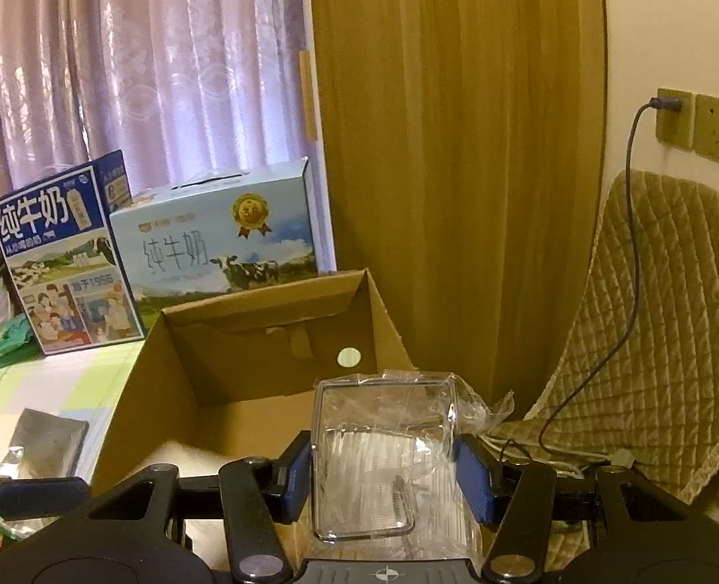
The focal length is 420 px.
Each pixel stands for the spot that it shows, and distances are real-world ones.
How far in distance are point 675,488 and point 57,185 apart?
94.8 cm

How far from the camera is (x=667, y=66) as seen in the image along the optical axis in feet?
1.515

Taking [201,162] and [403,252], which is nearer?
[403,252]

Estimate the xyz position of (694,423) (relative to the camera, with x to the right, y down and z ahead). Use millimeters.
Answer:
(437, 161, 416)

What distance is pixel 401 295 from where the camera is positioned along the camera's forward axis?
2.515ft

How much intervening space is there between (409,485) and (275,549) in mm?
74

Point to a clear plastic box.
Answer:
(382, 430)

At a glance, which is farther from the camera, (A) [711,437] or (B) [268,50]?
(B) [268,50]

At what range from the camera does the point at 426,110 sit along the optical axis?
2.049 ft

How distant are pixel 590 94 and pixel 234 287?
67.5cm

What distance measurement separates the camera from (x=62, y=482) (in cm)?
15.7

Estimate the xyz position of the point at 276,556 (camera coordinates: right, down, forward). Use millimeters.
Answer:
(-14, 41, 57)

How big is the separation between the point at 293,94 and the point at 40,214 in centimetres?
100.4

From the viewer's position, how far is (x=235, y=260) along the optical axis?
21.75 inches

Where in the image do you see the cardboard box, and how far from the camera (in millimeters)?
(267, 321), 415 millimeters

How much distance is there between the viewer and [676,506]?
57 mm

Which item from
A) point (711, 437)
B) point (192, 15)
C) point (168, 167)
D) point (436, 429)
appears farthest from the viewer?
point (168, 167)

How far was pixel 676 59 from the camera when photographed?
43.8cm

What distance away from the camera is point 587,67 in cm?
60.4
